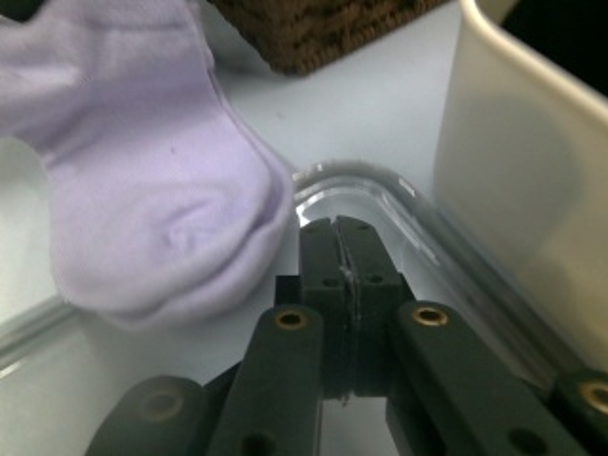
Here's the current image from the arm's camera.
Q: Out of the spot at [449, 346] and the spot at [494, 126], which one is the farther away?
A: The spot at [494, 126].
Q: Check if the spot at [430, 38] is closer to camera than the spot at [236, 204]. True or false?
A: False.
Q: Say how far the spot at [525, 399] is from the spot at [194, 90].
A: ~0.151 m.
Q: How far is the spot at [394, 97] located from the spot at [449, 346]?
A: ~0.146 m.
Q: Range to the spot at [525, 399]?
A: ~0.052 m.
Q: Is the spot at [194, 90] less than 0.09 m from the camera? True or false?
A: False.
